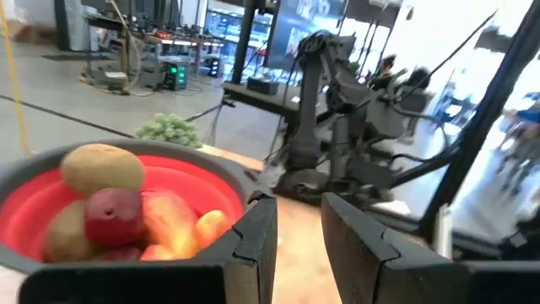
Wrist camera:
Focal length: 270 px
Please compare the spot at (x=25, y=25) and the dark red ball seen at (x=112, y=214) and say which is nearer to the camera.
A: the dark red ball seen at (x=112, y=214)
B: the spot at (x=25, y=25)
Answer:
A
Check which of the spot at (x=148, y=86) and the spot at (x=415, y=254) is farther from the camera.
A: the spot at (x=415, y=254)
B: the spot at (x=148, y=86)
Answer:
B
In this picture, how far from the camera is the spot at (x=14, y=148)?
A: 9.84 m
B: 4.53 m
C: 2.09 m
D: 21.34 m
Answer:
C
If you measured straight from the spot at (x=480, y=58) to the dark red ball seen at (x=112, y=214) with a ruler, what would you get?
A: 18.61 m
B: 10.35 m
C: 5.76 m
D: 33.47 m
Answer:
C
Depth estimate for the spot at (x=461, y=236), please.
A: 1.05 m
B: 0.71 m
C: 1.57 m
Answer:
B
